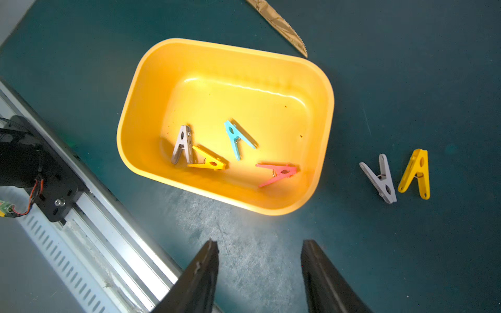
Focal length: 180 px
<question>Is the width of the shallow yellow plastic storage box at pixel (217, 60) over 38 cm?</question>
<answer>nope</answer>
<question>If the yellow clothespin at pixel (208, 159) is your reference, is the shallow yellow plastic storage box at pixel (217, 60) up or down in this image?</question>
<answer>up</answer>
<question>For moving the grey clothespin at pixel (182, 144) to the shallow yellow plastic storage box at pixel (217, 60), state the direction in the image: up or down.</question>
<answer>up</answer>
